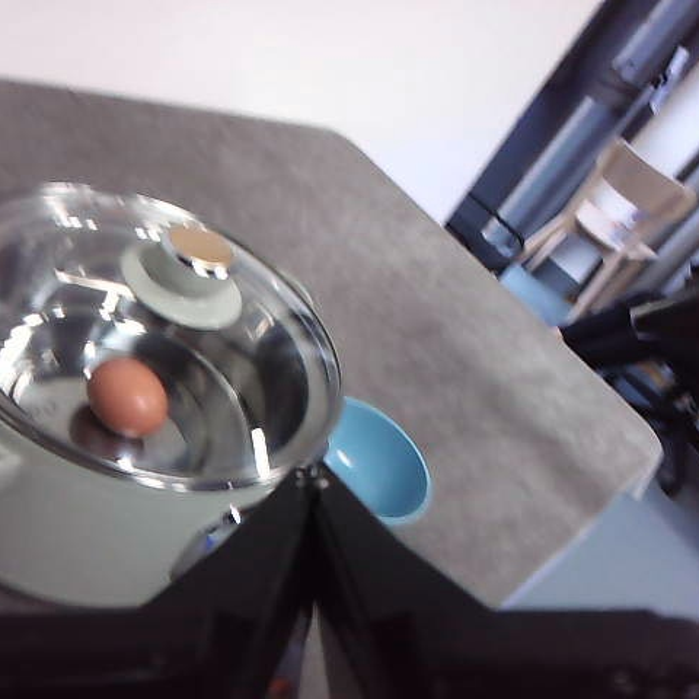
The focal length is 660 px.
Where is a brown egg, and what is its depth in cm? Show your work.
Location: (127, 393)
Edge pixels: (114, 358), (140, 435)
Size in the image = sqrt((140 - 114)^2 + (435 - 358)^2) = 81 px
Physical size: about 5.1 cm
Depth = focal length * physical size / size in the image = 660 * 5.1 / 81 = 41.6 cm
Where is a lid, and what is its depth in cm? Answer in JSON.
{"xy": [58, 280], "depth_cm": 43.8}
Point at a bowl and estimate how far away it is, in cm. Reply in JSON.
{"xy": [373, 455], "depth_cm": 56.1}
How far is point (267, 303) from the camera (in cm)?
47.9
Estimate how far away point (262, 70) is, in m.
1.030
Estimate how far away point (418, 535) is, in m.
0.562
